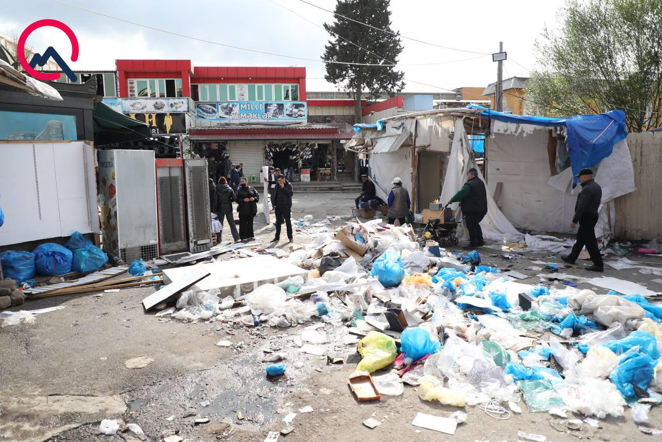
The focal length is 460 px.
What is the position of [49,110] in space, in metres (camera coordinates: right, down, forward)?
(-5.00, -1.97, 8.11)

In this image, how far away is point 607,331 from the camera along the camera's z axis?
4.64 meters

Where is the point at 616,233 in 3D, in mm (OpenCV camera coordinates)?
(6300, 285, 10051)

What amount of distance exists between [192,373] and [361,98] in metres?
28.9

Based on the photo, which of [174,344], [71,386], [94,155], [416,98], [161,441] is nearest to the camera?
[161,441]

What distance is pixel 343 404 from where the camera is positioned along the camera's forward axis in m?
3.68

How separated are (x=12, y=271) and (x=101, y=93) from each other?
4207mm

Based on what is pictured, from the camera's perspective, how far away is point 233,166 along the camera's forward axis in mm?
19221

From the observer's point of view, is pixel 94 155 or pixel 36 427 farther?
pixel 94 155

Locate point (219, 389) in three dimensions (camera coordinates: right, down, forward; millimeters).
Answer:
(-969, 1463, 3954)

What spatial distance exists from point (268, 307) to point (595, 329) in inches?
148

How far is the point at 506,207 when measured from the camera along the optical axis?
12.1m

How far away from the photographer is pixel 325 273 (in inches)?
274

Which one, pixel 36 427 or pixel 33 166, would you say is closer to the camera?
pixel 36 427

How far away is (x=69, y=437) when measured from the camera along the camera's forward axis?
10.7 ft

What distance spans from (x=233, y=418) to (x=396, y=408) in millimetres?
1275

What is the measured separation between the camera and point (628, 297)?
5.63 m

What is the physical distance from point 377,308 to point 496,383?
2.01m

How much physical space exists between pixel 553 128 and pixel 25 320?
10.0 m

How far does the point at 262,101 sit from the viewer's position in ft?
87.5

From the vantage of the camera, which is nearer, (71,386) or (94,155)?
(71,386)

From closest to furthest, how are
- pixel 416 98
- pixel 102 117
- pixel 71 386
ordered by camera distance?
pixel 71 386, pixel 102 117, pixel 416 98

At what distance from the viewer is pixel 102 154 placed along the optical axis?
8.78m
